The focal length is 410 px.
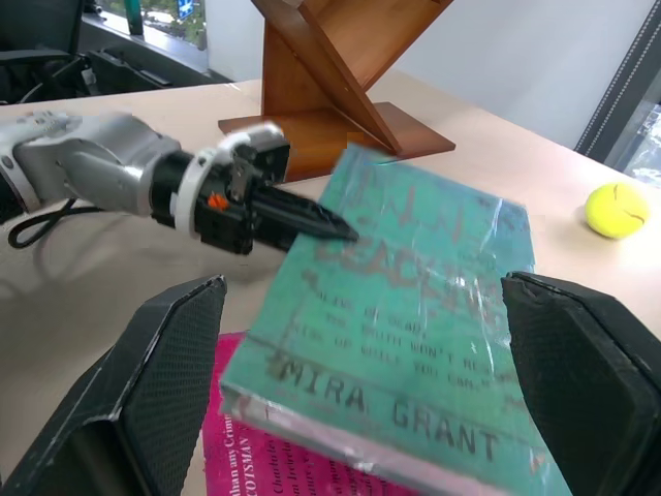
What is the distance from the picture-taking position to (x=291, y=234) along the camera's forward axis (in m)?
0.25

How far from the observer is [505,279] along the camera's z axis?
9.9cm

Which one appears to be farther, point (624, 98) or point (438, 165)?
point (624, 98)

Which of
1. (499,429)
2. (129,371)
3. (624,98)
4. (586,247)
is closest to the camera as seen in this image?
(129,371)

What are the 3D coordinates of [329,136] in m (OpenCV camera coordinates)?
(0.004, -0.140, 0.518)

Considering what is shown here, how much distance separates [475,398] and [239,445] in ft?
0.37

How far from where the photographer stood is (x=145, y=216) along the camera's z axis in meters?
0.26

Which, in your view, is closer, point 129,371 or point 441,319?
point 129,371

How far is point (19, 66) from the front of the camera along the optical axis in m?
0.95

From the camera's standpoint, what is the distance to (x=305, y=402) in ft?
0.57

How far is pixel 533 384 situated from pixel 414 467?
0.334 ft

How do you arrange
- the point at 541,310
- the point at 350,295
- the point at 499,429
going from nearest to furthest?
the point at 541,310, the point at 499,429, the point at 350,295

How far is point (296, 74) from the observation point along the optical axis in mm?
539

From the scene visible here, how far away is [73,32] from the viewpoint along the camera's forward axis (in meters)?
0.99

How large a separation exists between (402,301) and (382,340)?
0.088ft

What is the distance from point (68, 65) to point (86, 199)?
0.96 meters

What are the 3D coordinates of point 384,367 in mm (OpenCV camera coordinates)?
(26, 54, 182)

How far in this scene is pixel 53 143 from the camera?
0.808 feet

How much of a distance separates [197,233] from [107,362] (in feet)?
0.66

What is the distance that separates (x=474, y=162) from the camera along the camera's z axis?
1.760ft

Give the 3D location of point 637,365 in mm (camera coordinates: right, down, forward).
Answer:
(46, 18, 60)

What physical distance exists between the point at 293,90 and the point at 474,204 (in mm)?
341

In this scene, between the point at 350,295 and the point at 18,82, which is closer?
the point at 350,295
